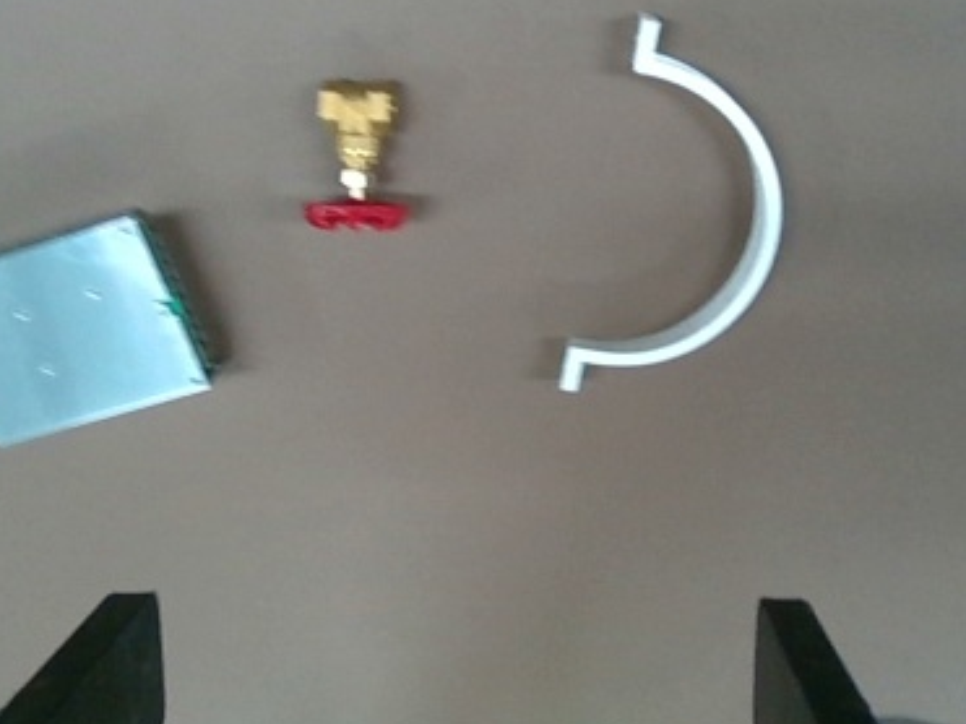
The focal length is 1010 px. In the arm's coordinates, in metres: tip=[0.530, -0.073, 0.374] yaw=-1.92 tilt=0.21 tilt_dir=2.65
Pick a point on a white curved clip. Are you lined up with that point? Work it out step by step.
White curved clip: at (712, 319)
Spot straight below the gripper: (521, 177)
Error right in the image ≈ 0.099 m
Error up in the image ≈ -0.074 m
Image right, in the arm's axes = (cos(yaw), sin(yaw)) = (cos(-1.92), sin(-1.92)) = (-0.342, -0.940)
Image up, in the arm's axes = (-sin(yaw), cos(yaw)) = (0.940, -0.342)
Move = error right × image right + error up × image up = 0.099 × (-0.342, -0.940) + (-0.074) × (0.940, -0.342) = (-0.103, -0.068) m
Goal = tip + move = (0.530, -0.073) + (-0.103, -0.068) = (0.427, -0.141) m
Length of the move = √((-0.103)² + (-0.068)²) = 0.123 m
Lined up (within 0.02 m)? 0.123 ≥ 0.02, so no
